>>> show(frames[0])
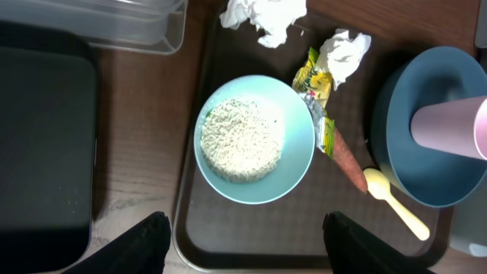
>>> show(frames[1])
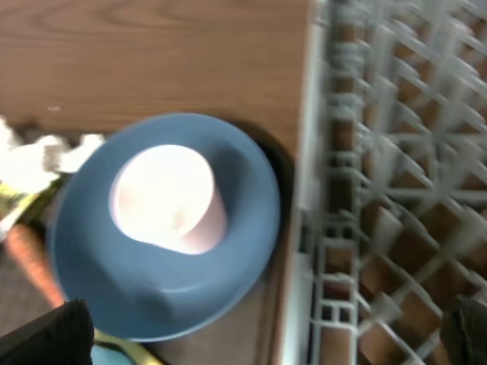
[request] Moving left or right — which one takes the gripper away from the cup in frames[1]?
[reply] right
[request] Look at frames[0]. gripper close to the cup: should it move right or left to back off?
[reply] left
